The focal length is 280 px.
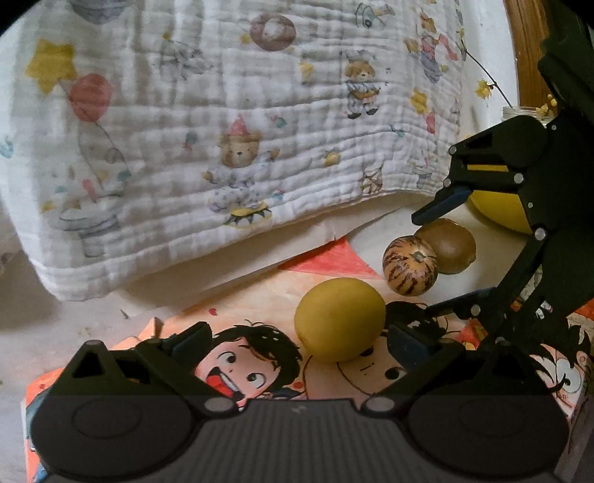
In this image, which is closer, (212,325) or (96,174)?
(96,174)

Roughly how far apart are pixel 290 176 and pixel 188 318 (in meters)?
0.14

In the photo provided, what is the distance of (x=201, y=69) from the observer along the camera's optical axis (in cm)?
13.1

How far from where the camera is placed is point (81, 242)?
0.332 ft

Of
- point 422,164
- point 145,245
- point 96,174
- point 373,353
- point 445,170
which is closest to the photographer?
point 96,174

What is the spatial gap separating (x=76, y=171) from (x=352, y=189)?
0.672 ft

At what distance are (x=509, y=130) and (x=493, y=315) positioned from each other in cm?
12.4

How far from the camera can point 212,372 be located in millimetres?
182

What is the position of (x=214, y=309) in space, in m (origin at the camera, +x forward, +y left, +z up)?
(0.227, 0.073, -0.045)

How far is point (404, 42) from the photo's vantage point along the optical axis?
19.4cm

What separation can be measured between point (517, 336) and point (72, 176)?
24.4 centimetres

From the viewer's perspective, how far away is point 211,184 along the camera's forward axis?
160mm

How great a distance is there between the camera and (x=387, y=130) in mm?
228

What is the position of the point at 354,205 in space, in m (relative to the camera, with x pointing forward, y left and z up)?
(0.258, -0.053, 0.050)

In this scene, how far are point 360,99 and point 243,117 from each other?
0.11m

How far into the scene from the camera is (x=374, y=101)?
0.689 feet

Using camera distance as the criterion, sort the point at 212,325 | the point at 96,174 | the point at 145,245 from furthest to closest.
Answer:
the point at 212,325, the point at 145,245, the point at 96,174

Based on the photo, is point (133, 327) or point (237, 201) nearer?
point (237, 201)

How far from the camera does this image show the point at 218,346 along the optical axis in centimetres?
20.2

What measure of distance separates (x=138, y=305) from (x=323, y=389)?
0.461ft

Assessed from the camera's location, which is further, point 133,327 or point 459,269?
point 459,269

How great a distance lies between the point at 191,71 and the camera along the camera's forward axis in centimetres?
12.7

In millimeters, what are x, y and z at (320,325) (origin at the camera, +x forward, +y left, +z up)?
(162, -12, -41)
